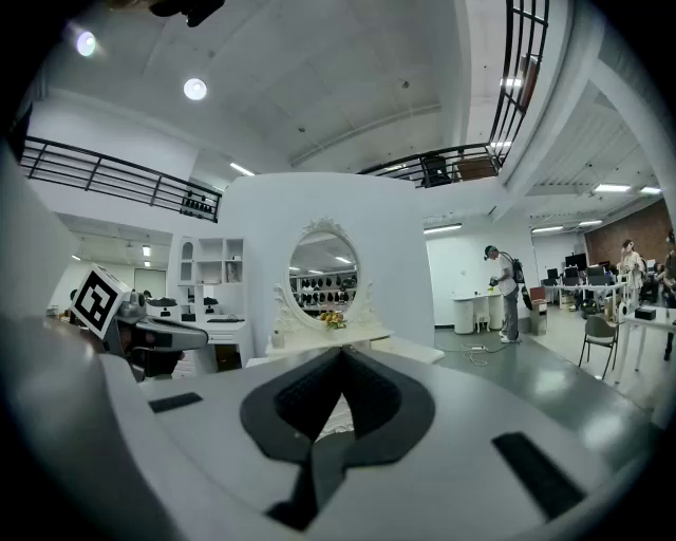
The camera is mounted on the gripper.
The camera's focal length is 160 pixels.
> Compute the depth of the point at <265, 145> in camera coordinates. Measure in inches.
About 162.9 in
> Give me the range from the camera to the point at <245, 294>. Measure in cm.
About 193.4 cm
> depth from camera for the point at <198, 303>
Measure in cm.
About 167.0 cm
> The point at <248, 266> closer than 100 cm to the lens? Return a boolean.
False
